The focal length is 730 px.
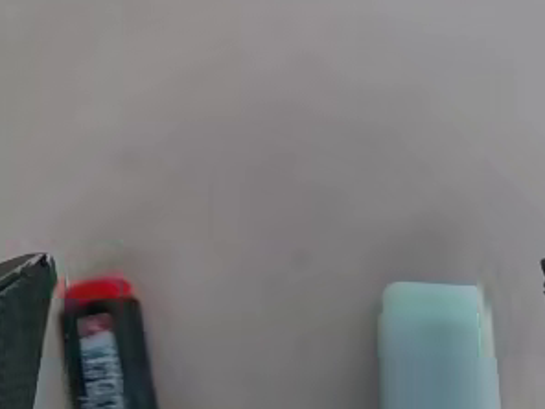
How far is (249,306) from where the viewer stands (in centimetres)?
15.1

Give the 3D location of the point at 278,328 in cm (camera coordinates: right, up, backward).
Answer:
(0.1, -2.6, -15.0)

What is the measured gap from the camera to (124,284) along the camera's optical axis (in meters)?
0.14

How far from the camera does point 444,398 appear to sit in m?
0.14

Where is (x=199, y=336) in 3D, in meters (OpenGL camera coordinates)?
(-0.015, -0.027, -0.147)

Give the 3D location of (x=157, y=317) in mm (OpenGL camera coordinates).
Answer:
(-24, -23, -148)

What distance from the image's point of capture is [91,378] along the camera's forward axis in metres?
0.13

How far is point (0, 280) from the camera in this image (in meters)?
0.08

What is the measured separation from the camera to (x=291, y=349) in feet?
0.48

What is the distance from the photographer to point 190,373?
0.14 metres

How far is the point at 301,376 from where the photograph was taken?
0.15m

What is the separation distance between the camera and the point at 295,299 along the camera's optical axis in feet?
0.50
